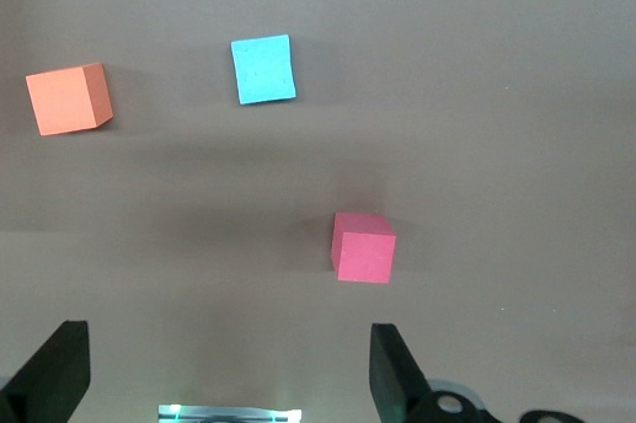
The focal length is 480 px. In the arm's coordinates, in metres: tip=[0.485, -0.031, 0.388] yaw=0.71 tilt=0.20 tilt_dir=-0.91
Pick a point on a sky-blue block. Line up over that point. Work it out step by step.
Sky-blue block: at (262, 59)
Going straight down, the gripper lands at: (256, 112)
Error right in the picture ≈ 0.009 m
Error up in the picture ≈ 0.064 m
Picture right, in the arm's axes = (cos(yaw), sin(yaw)) = (cos(0.71), sin(0.71)) = (0.758, 0.652)
Picture up, in the arm's axes = (-sin(yaw), cos(yaw)) = (-0.652, 0.758)
Move = error right × picture right + error up × picture up = 0.009 × (0.758, 0.652) + 0.064 × (-0.652, 0.758) = (-0.035, 0.054) m
New position = tip + move = (0.485, -0.031) + (-0.035, 0.054) = (0.450, 0.023) m
Distance to move = √((-0.035)² + 0.054²) = 0.064 m
Already lined up (within 0.02 m)? 0.064 ≥ 0.02, so no
